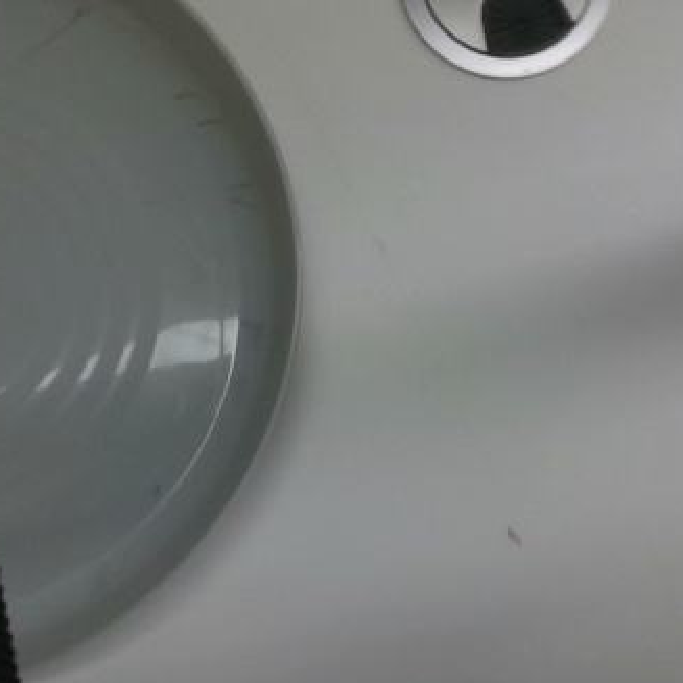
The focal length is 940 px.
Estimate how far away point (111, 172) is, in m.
0.24
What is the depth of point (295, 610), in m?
0.23
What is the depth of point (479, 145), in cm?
24.4
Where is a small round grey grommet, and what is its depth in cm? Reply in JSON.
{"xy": [502, 38], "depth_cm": 24.6}
